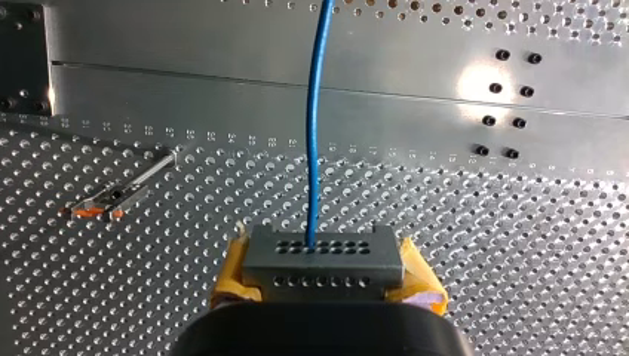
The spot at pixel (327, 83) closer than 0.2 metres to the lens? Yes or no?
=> no
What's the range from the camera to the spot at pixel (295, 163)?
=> about 0.445 metres
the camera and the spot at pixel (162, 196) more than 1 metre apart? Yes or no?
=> no
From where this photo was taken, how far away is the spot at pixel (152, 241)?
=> about 0.469 metres
